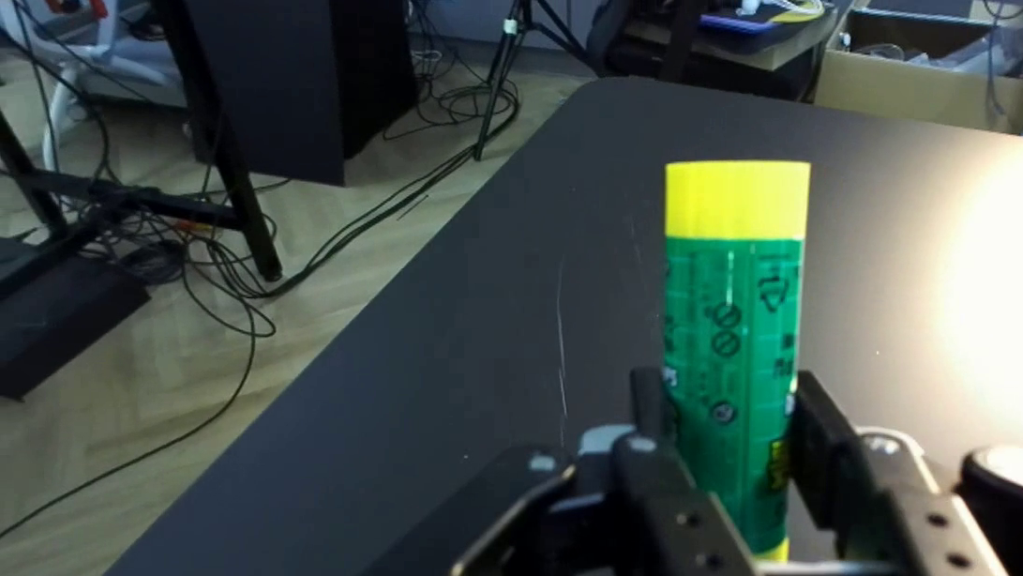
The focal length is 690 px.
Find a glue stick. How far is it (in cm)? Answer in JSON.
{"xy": [734, 201], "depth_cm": 13.6}
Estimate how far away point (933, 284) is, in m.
0.511
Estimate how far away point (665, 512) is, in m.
0.098
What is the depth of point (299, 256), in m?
1.874
